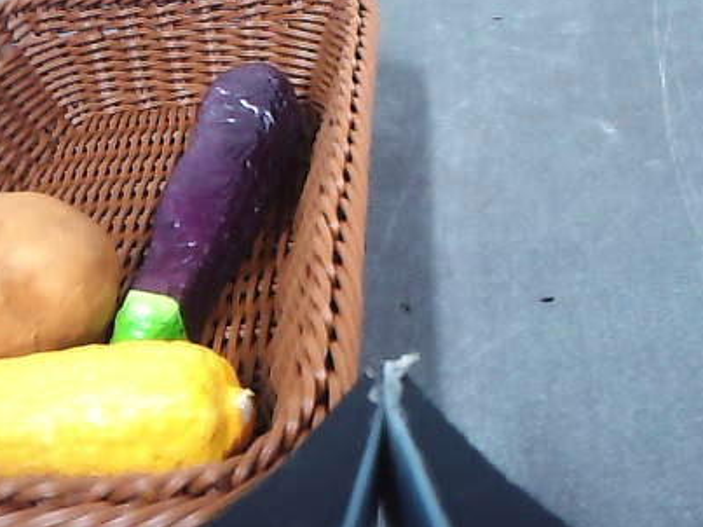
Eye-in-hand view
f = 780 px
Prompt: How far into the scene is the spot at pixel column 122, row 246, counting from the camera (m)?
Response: Roughly 0.318 meters.

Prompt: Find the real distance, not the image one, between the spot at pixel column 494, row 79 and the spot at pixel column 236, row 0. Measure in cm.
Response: Just about 13.7 centimeters.

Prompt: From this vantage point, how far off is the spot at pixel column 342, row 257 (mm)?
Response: I'd estimate 226 millimeters.

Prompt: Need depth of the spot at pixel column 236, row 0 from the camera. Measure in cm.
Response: Estimated at 37.3 centimeters.

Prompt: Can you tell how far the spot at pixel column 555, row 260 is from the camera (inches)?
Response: 11.9 inches, roughly.

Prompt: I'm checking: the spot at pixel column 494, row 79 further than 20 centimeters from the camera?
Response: yes

